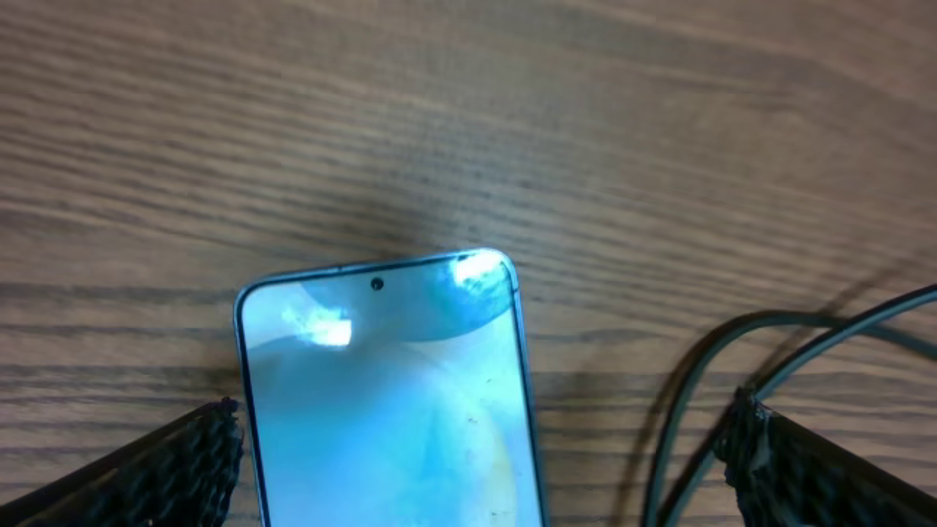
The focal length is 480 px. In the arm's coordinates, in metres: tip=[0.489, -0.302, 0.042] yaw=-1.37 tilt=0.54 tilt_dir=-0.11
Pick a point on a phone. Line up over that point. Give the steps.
Phone: pixel (382, 349)
Where the gripper would land: (442, 395)
Gap right in the image ~ -0.016 m
Gap up in the image ~ 0.012 m
Image right, in the arm's axes = (cos(yaw), sin(yaw)) = (cos(-1.37), sin(-1.37)) = (0.199, -0.980)
Image up, in the arm's axes = (-sin(yaw), cos(yaw)) = (0.980, 0.199)
Move = gap right * image right + gap up * image up = -0.016 * (0.199, -0.980) + 0.012 * (0.980, 0.199) = (0.009, 0.018) m
Goal = tip + move = (0.489, -0.302) + (0.009, 0.018) = (0.498, -0.284) m
Length of the move = sqrt(0.009**2 + 0.018**2) = 0.02012 m
Lined up before moving (within 0.02 m)? 0.02012 >= 0.02, so no
